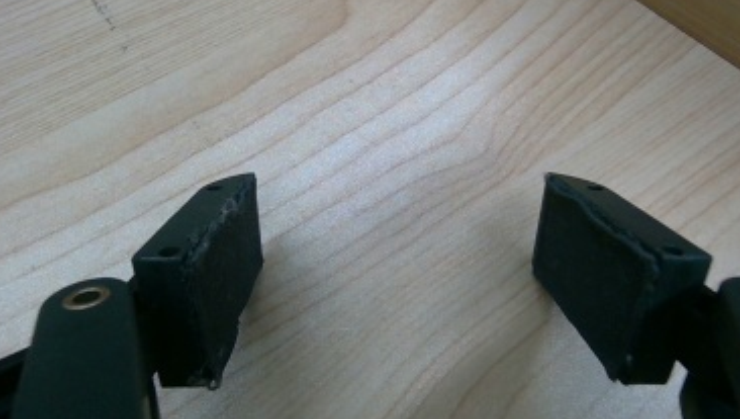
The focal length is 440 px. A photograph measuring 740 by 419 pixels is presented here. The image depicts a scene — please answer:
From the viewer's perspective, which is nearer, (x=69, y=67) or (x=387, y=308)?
(x=387, y=308)

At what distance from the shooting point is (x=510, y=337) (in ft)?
0.319

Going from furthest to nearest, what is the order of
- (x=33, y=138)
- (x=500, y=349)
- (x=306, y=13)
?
(x=306, y=13) > (x=33, y=138) > (x=500, y=349)

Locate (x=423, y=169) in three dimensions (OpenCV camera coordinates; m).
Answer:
(0.014, -0.011, 0.116)

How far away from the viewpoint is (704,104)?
0.412 ft

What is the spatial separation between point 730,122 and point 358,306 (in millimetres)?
116

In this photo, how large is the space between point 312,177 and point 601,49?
0.097 m

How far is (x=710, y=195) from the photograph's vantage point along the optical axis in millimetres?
113

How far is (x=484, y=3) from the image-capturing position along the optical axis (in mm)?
144

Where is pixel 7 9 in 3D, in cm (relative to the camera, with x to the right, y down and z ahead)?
(-11.7, -6.4, 14.2)

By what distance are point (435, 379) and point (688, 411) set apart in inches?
1.81

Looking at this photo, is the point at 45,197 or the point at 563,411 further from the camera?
the point at 45,197

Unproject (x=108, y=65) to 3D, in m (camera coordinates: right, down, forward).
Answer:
(-0.078, -0.043, 0.131)

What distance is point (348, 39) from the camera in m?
0.137

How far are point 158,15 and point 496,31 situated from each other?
0.108 meters

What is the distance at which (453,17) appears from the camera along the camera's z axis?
0.462 ft

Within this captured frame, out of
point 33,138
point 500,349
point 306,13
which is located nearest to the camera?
point 500,349

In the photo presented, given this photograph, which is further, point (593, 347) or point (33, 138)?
point (33, 138)

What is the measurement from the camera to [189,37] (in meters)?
0.137

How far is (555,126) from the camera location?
122 mm

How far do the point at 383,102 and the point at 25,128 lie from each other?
0.327 ft

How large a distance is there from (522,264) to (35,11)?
0.167 metres

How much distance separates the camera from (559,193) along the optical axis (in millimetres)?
83
